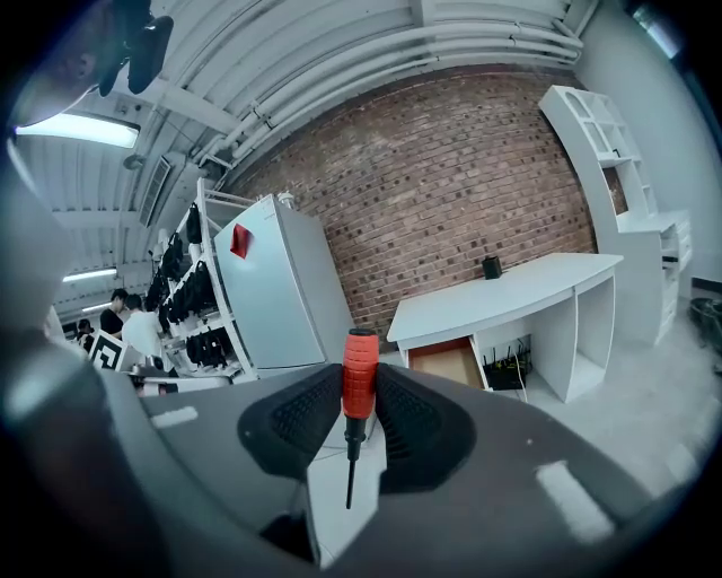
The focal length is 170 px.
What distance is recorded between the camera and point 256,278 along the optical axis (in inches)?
30.70

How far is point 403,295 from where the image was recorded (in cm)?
122.0

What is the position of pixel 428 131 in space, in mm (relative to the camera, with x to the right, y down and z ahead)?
(488, -1125, 977)

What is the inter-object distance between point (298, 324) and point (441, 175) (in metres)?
1.301

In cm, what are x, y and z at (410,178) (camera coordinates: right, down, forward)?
(33.8, -73.6, 108.4)

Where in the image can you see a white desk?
[509,297]

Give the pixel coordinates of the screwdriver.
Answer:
[359, 382]

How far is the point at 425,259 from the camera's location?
3.739ft

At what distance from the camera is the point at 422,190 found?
1.074m

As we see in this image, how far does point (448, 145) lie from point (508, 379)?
172.9cm

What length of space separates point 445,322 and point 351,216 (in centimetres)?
99.2

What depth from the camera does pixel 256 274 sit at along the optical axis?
77.7 cm

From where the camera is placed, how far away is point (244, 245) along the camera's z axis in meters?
0.765

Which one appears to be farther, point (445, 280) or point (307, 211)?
point (307, 211)

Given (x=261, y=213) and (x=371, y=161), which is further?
(x=371, y=161)

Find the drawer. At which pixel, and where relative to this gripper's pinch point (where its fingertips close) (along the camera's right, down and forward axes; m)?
(446,362), offset (0.397, 0.325, 0.599)

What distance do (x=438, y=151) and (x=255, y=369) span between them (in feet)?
6.282

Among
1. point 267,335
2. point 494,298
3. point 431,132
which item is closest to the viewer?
point 494,298

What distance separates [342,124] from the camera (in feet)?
3.752

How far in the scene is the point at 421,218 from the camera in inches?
43.61
